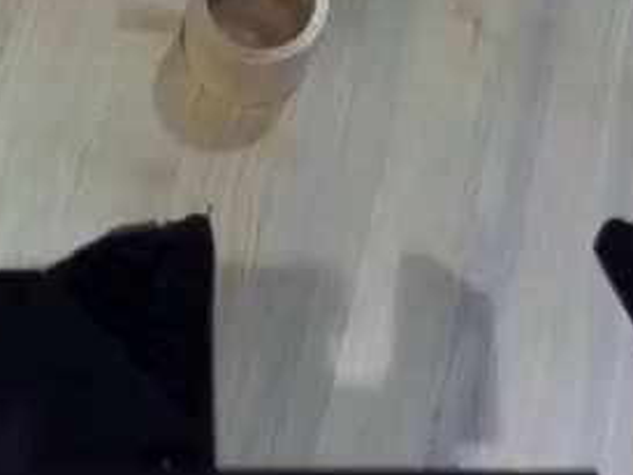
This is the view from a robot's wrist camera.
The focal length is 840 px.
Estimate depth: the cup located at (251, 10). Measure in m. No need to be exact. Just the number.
0.38
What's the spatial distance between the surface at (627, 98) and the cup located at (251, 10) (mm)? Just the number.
184
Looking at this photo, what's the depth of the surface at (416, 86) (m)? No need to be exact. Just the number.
0.40
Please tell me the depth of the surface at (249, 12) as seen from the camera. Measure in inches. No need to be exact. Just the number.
15
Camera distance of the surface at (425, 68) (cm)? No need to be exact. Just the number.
40
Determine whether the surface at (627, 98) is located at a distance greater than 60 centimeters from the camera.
no
